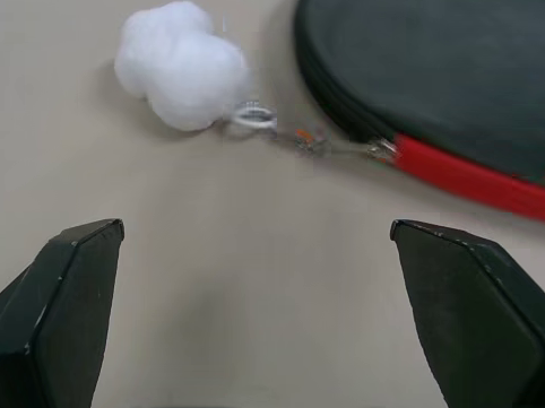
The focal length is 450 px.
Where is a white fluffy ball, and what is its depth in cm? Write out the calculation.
Position in the image: (180, 66)
Edges: (132, 15), (226, 116)
Apparent size = sqrt((226 - 132)**2 + (116 - 15)**2) = 138 px
Real size ~ 5.7 cm
Distance = focal length * real size / apparent size = 450 * 5.7 / 138 = 18.6 cm
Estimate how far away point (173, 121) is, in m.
0.18
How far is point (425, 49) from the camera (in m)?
0.19
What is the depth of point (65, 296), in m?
0.07
